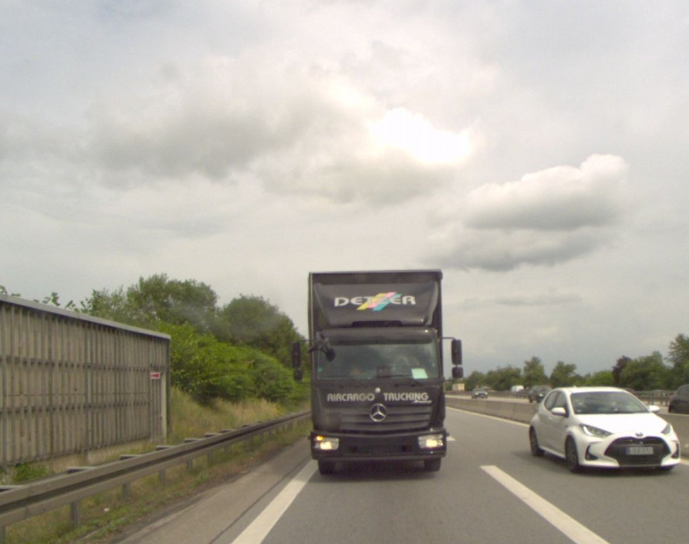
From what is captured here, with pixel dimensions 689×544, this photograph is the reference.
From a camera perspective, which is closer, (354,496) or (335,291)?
(354,496)

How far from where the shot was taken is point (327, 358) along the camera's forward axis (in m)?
10.9

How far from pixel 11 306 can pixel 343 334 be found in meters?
4.98

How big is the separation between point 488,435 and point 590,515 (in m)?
11.9

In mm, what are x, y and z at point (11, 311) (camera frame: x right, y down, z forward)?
(-4849, 641, 8988)

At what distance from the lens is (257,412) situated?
32.0 meters

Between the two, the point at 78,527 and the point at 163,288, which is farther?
the point at 163,288

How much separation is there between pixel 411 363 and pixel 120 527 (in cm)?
557

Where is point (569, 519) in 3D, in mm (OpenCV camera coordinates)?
(2724, 2943, 6355)

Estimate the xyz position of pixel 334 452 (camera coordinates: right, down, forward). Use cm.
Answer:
(-16, 294, 917)

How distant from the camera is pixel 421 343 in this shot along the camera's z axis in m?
9.61

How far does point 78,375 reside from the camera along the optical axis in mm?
10725

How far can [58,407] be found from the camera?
33.1 ft

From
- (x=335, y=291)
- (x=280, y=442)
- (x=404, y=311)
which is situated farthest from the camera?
(x=280, y=442)

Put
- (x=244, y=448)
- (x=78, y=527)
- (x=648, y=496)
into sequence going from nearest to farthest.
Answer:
(x=78, y=527), (x=648, y=496), (x=244, y=448)

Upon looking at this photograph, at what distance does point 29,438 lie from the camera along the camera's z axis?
9223 millimetres

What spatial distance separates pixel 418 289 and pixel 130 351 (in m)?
6.50

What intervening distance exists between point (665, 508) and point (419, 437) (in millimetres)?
3880

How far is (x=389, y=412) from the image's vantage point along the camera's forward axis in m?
9.00

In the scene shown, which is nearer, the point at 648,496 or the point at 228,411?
the point at 648,496

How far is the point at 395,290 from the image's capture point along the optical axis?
446 inches

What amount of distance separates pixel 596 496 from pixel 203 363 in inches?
736

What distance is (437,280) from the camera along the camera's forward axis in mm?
11198
